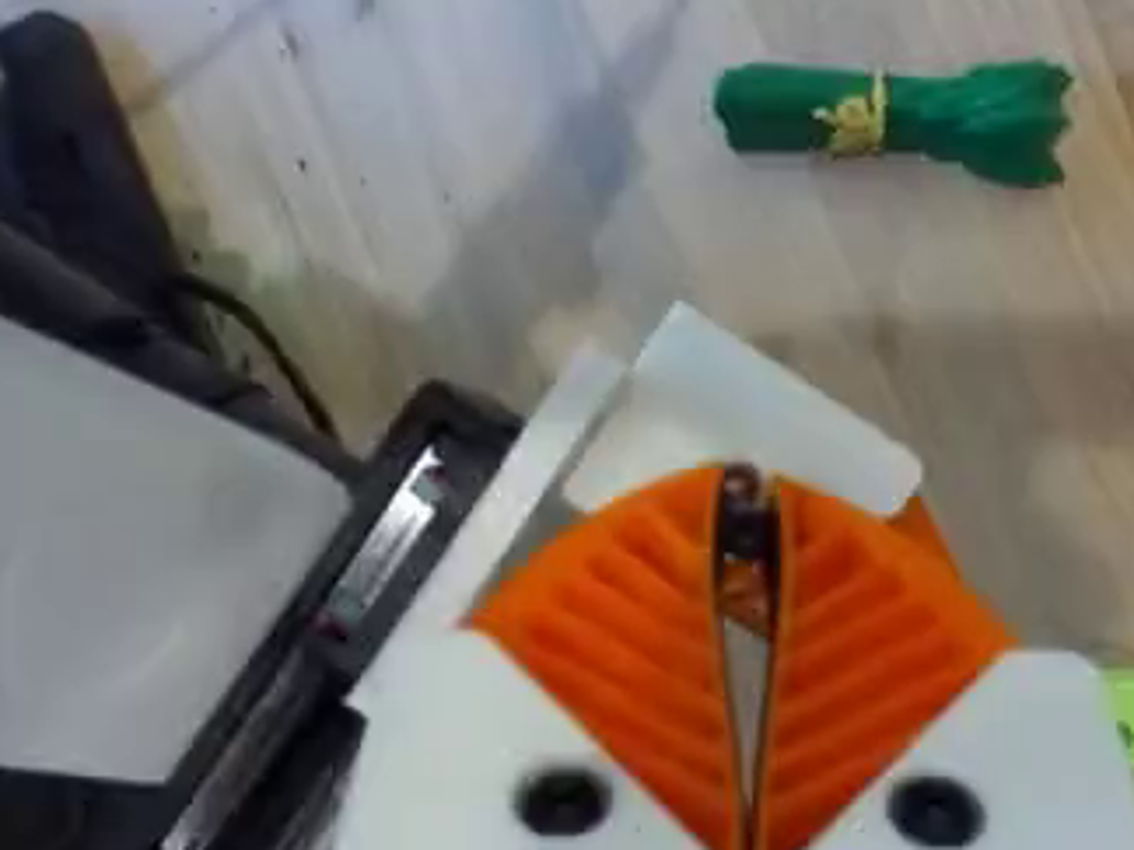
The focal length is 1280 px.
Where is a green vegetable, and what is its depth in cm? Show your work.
Location: (897, 113)
Edge pixels: (722, 124), (1065, 124)
Size in the image = 1065 − 722 = 343 px
Physical size ≈ 9.4 cm
Distance from the camera = focal length × physical size / size in the image = 1280 × 9.4 / 343 = 35.1 cm
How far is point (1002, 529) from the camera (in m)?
0.381
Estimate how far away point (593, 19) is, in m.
0.382
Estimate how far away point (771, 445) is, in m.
0.210
